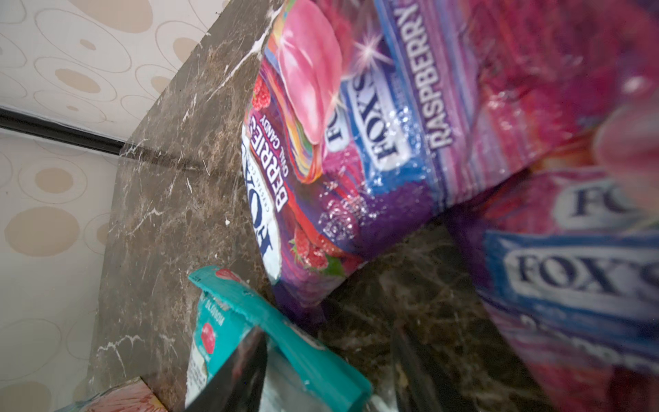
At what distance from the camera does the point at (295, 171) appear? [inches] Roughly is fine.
4

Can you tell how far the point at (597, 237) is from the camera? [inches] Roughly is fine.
2

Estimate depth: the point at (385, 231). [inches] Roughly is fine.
3

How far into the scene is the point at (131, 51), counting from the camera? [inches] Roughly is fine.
15

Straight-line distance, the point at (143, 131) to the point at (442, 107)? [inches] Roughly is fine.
22

